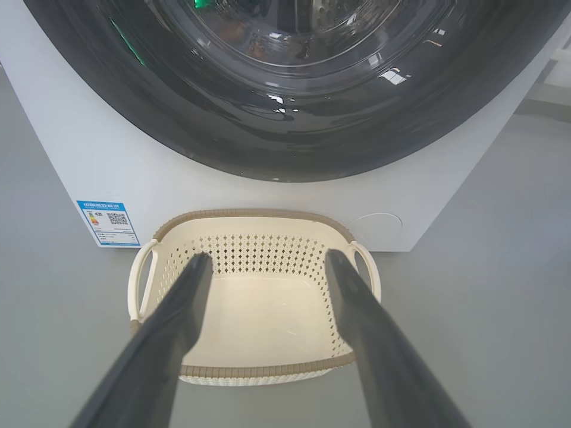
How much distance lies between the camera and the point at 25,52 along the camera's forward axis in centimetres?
25.9

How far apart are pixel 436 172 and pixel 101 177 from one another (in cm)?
46.7

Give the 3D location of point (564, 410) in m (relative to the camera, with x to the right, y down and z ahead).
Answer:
(0.405, 0.285, 0.412)

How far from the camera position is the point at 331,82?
0.32m

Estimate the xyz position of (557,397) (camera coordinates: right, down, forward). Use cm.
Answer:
(40.3, 27.2, 42.4)

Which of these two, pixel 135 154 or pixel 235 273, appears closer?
pixel 135 154

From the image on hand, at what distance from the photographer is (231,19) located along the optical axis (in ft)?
0.90

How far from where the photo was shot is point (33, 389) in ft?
1.15

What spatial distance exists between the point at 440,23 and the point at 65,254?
0.63 meters

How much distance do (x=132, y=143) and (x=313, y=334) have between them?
37.3cm

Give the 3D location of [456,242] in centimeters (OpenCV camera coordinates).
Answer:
(36.1, 6.1, 62.3)

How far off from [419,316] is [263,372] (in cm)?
30.3

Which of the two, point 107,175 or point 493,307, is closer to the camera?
point 107,175

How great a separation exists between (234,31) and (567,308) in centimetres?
72.8

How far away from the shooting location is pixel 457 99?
0.29 meters

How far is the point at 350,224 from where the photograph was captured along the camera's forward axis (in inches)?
19.43

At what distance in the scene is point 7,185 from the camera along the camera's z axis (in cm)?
56.7

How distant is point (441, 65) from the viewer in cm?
28.0

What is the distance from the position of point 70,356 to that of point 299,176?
39.5 centimetres

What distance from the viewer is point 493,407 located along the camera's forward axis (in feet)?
1.34

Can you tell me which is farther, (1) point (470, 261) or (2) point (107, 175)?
(1) point (470, 261)
